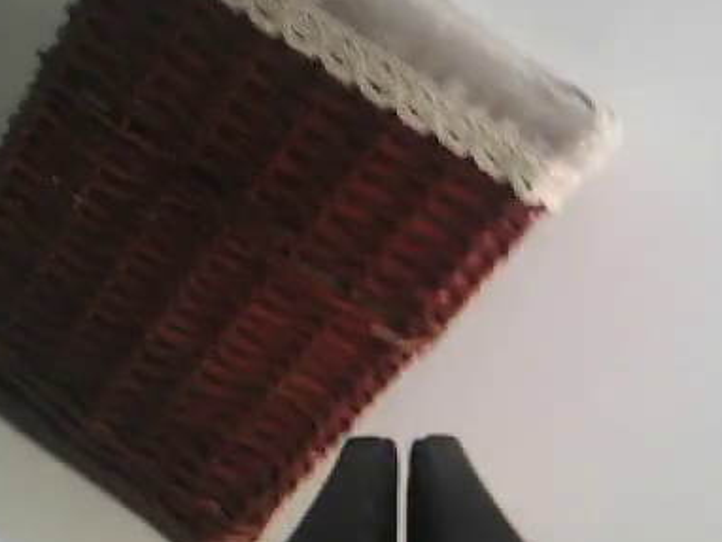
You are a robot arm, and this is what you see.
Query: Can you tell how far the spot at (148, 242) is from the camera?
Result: The spot at (148, 242) has a depth from the camera of 54.2 cm.
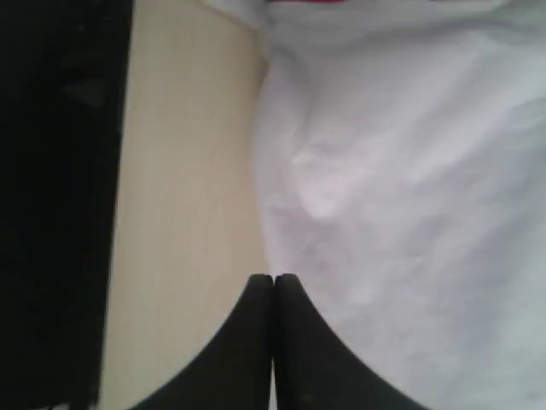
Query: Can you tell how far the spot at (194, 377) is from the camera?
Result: The spot at (194, 377) has a depth from the camera of 7.0 cm.
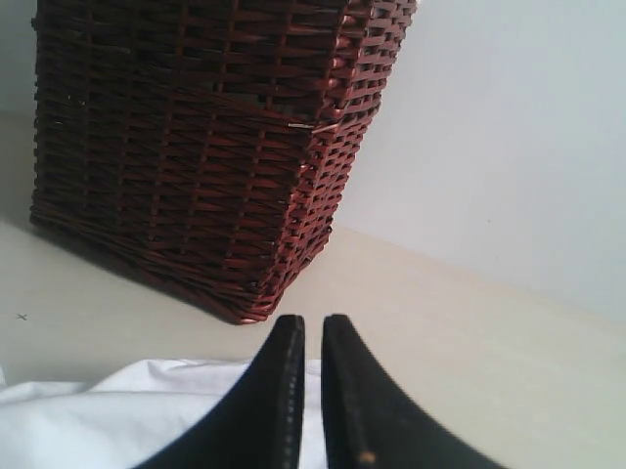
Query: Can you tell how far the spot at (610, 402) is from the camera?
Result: The spot at (610, 402) has a depth from the camera of 49.2 cm.
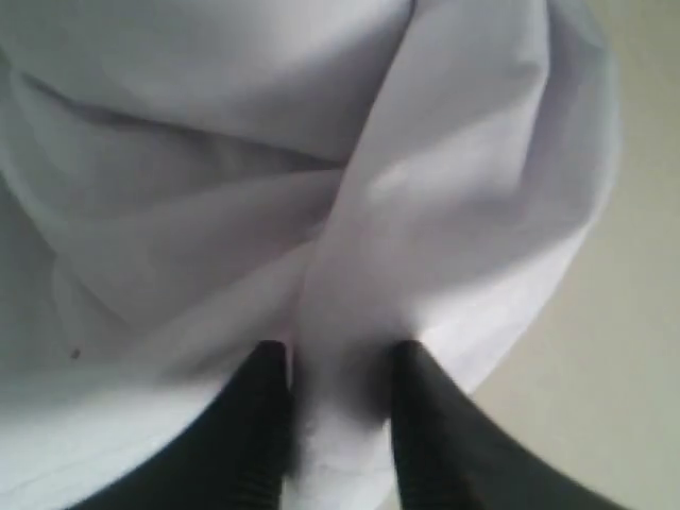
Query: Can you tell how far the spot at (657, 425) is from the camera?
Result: The spot at (657, 425) has a depth from the camera of 19.0 cm.
